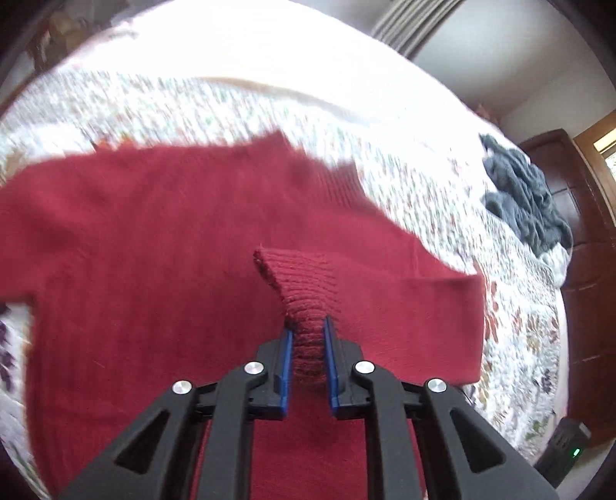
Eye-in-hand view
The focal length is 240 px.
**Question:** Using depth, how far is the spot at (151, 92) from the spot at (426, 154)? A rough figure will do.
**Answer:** 22 inches

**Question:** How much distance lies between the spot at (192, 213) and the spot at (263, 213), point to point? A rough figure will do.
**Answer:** 3 inches

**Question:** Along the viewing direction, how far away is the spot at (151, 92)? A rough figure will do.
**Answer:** 9 inches

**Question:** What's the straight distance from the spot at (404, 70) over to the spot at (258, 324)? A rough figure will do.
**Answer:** 43 inches

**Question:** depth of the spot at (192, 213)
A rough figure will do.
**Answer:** 8 inches

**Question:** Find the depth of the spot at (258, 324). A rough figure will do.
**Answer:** 7 inches

